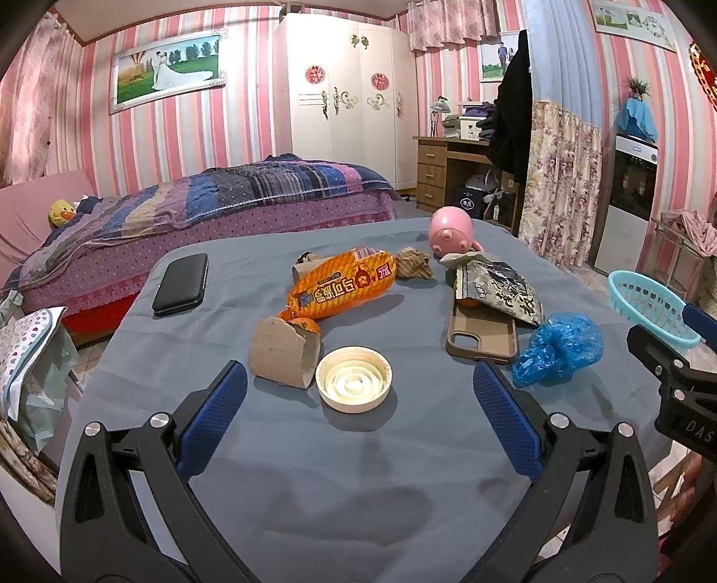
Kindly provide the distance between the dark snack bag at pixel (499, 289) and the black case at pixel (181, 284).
Around 0.435 m.
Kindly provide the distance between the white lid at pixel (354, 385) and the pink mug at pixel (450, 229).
Around 0.290 m.
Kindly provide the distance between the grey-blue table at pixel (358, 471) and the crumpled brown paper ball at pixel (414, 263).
Around 0.272 m.
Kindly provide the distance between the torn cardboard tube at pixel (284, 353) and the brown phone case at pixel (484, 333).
Around 0.205 m.
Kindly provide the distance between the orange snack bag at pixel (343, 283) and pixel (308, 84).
Around 2.675 m.
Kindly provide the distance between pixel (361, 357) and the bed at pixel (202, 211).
Around 1.075 m.
